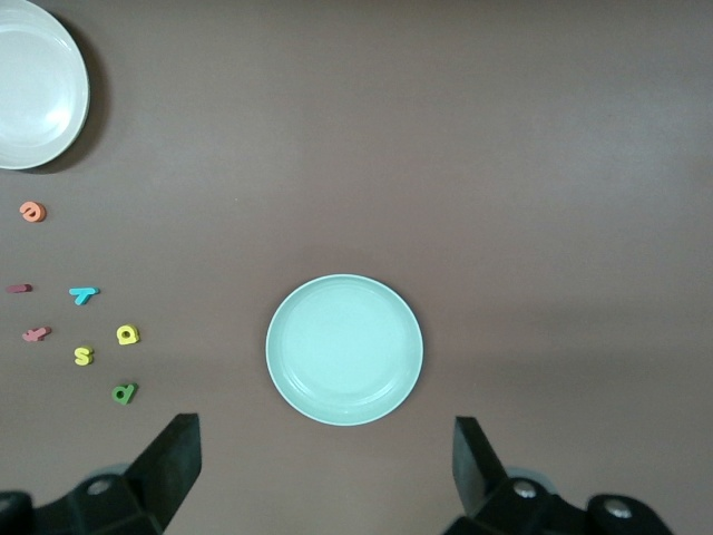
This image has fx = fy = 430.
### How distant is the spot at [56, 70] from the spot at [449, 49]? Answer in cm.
48.5 cm.

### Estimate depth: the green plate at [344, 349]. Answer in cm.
56.3 cm.

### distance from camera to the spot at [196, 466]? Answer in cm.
14.7 cm.

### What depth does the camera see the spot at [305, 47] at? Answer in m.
0.522 m.

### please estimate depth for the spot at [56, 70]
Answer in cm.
52.9 cm.

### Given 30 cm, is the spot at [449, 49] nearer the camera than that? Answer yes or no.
No.

